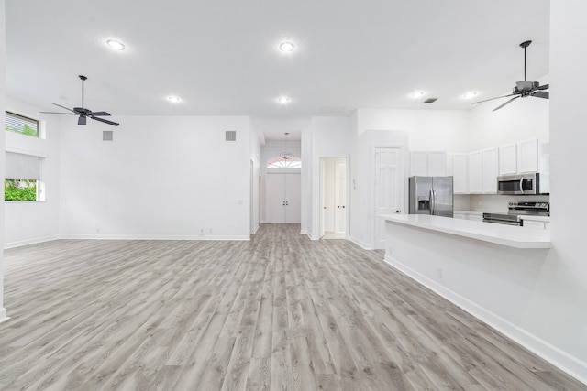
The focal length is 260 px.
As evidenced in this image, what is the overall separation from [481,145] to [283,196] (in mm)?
7305

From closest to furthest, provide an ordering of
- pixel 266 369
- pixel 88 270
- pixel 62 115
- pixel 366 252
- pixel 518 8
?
pixel 266 369, pixel 518 8, pixel 88 270, pixel 366 252, pixel 62 115

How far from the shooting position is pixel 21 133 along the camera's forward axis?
6047 mm

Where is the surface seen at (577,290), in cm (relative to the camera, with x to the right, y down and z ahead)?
(187, 63, 169)

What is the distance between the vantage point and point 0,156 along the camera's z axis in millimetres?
2375

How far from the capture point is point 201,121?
7070 mm

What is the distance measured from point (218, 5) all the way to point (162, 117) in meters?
4.92

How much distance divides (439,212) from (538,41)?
3227mm

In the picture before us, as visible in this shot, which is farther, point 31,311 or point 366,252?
point 366,252

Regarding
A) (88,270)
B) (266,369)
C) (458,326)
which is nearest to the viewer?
(266,369)

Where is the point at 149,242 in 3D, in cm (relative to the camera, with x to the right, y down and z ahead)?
(-365, 119, 653)

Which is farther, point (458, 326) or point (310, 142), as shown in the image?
point (310, 142)

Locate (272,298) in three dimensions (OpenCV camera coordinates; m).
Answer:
(-0.24, 1.20, 3.00)

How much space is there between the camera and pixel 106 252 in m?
5.32

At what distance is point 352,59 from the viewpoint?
4137 millimetres

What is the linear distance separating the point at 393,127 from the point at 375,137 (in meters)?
1.05

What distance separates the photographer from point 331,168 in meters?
8.48

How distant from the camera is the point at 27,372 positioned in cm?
170

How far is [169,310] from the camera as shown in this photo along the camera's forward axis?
8.69 ft

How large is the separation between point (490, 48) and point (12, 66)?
773 cm

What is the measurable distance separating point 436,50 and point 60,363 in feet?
17.9

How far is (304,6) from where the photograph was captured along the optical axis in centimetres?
296

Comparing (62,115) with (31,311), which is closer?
(31,311)
